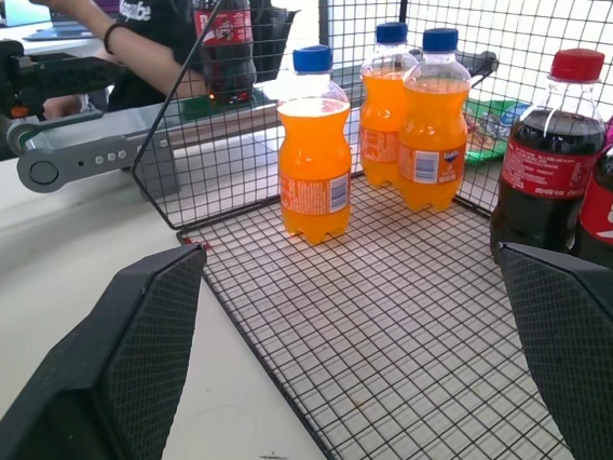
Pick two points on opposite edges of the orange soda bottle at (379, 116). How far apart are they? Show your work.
Physical size ≈ 15.9 cm
Edge pixels: (368, 181), (396, 22)
Size in pixels = √((396 - 368)² + (181 - 22)²) = 161 px
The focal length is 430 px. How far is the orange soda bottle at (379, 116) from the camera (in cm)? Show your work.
Depth = focal length × physical size / size in pixels = 430 × 15.9 / 161 = 42.5 cm
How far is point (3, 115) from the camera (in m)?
0.36
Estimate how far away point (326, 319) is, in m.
0.31
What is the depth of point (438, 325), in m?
0.30
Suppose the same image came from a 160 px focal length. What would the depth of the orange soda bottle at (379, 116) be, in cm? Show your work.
Depth = focal length × physical size / size in pixels = 160 × 15.9 / 161 = 15.8 cm
